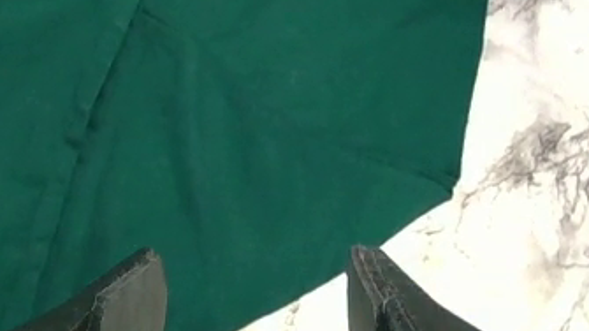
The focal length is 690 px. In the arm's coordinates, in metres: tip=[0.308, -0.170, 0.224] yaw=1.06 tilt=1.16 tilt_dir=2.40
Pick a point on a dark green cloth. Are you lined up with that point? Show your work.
Dark green cloth: pixel (67, 7)
Going straight down, the gripper lands at: (60, 303)
Error right in the image ≈ -0.017 m
Error up in the image ≈ 0.122 m
Image right, in the arm's axes = (cos(yaw), sin(yaw)) = (cos(1.06), sin(1.06)) = (0.489, 0.872)
Image up, in the arm's axes = (-sin(yaw), cos(yaw)) = (-0.872, 0.489)
Move = error right × image right + error up × image up = -0.017 × (0.489, 0.872) + 0.122 × (-0.872, 0.489) = (-0.115, 0.045) m
Goal = tip + move = (0.308, -0.170) + (-0.115, 0.045) = (0.193, -0.125) m
Distance to move = √((-0.115)² + 0.045²) = 0.123 m
Lined up (within 0.02 m)? 0.123 ≥ 0.02, so no
